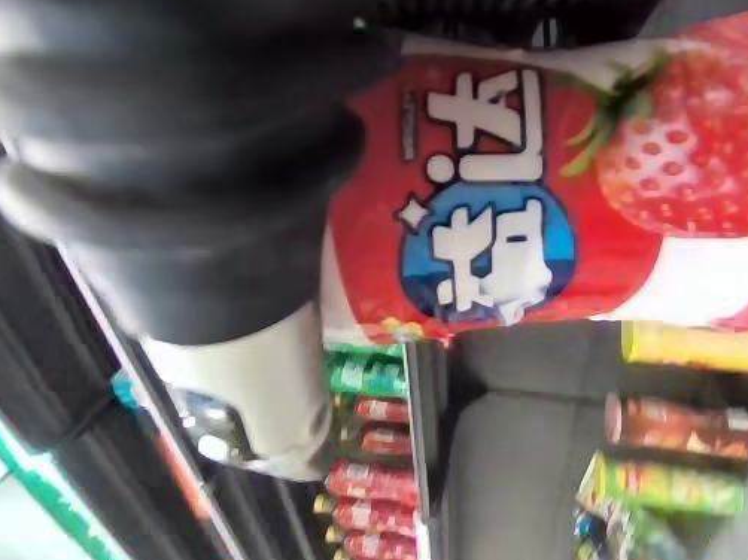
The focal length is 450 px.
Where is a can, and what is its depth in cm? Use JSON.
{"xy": [698, 429], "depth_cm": 59.0}
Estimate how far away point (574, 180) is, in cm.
7.9
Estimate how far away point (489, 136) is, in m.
0.078
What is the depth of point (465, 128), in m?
0.078
